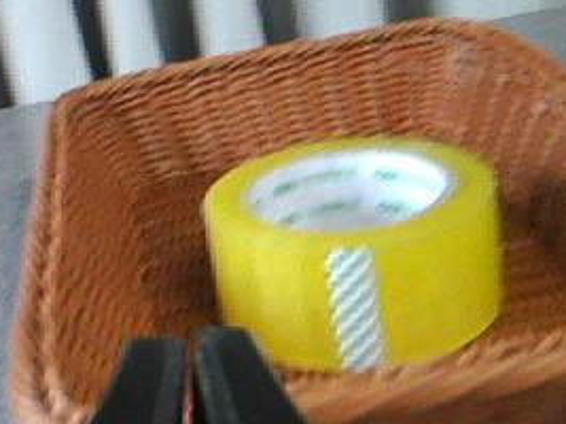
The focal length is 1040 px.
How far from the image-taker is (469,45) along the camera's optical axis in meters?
0.55

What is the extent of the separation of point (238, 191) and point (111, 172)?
143 millimetres

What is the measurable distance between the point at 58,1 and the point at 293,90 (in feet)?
0.87

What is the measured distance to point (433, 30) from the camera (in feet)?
1.85

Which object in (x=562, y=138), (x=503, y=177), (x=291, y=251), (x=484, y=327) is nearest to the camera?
(x=291, y=251)

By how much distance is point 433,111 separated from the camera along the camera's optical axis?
1.852 ft

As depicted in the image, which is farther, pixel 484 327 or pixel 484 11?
pixel 484 11

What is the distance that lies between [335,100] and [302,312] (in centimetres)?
22.6

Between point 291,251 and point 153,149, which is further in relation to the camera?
point 153,149

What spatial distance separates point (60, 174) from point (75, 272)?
7.7 cm

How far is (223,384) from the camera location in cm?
9.8

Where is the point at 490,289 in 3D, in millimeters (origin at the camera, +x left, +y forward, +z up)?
(-74, 382, -27)

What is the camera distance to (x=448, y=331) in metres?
0.37

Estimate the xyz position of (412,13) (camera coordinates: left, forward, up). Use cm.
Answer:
(-10.2, 82.5, 15.7)

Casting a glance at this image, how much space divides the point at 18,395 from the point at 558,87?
278mm

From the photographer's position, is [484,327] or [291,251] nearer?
[291,251]

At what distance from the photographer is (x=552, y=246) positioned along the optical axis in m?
0.44

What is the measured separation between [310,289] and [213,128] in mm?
222

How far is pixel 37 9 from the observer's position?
0.74 metres

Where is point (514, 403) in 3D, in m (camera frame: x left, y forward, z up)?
(-0.060, 0.284, -0.050)

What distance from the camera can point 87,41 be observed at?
2.550 feet

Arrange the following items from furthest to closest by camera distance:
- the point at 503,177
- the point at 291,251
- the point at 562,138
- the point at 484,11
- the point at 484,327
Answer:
the point at 484,11, the point at 503,177, the point at 562,138, the point at 484,327, the point at 291,251

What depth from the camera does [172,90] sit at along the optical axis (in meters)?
0.56
